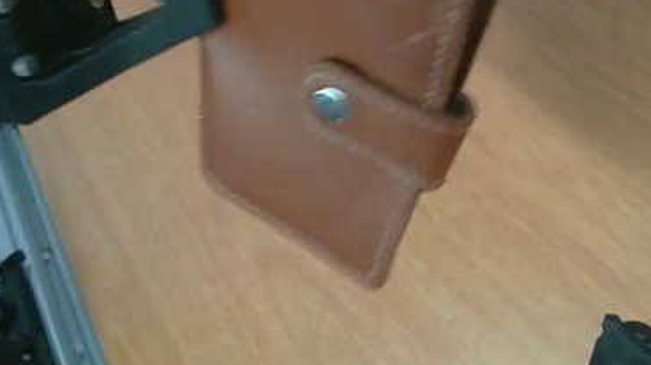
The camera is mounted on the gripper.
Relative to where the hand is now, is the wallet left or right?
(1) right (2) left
(1) right
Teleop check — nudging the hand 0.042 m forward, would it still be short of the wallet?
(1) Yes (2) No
(1) Yes
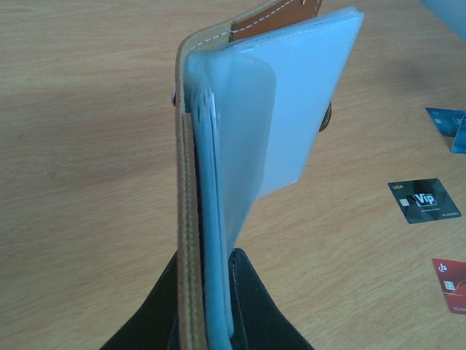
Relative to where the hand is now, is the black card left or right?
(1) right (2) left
(1) right
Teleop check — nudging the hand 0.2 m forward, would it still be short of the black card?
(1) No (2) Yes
(2) Yes
